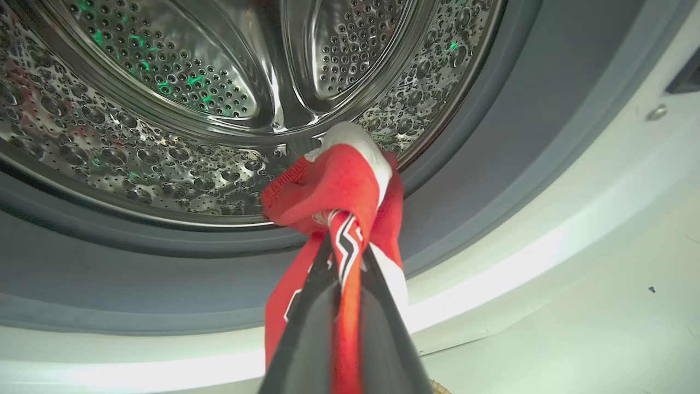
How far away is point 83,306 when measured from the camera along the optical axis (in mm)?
133

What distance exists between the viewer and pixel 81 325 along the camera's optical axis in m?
0.133

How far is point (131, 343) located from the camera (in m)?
0.169

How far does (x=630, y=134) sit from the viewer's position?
0.393ft

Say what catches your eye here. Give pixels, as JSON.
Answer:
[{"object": "steel drum", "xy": [164, 109]}]

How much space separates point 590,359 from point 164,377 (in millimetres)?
661

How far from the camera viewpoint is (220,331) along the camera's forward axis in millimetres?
186

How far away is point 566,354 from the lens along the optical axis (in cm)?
47.6

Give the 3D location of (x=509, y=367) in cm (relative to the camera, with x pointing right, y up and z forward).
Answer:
(27.4, -27.2, 45.5)

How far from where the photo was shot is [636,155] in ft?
0.423

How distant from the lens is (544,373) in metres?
0.454

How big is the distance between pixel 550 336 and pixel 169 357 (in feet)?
1.998

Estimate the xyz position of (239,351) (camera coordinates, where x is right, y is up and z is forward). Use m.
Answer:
(-0.092, -0.116, 0.217)
